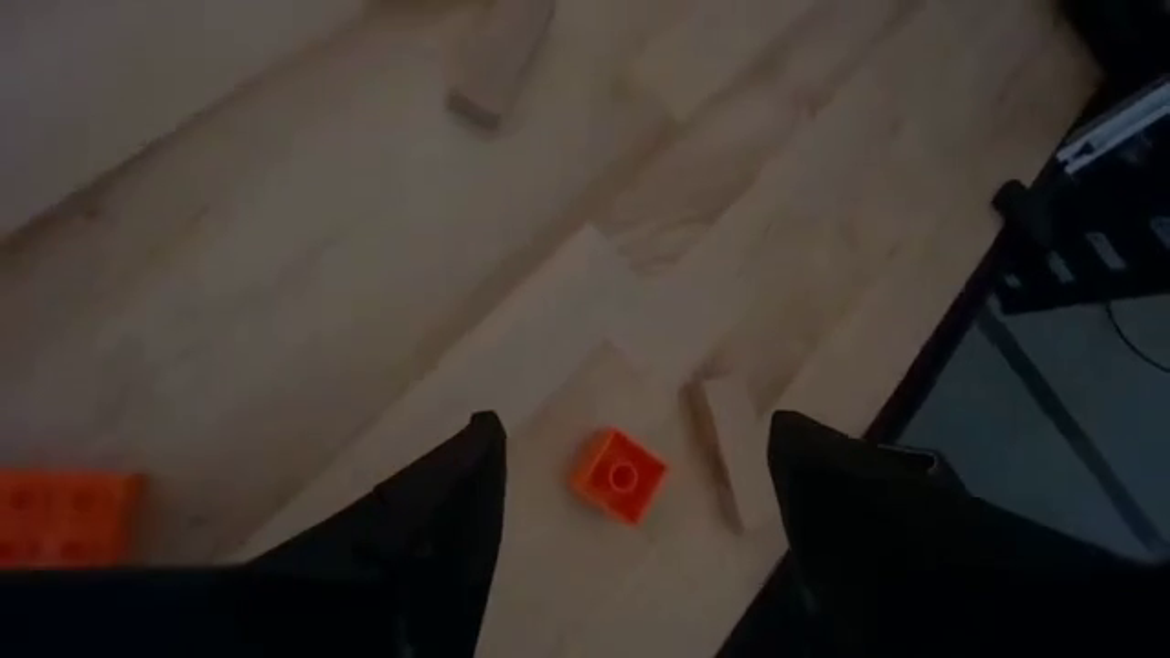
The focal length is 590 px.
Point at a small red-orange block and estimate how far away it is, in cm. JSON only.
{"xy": [618, 474], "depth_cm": 26.7}
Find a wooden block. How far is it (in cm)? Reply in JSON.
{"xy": [505, 39], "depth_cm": 27.5}
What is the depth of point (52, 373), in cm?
21.3
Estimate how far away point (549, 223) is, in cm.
28.6
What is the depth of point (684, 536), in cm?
29.4
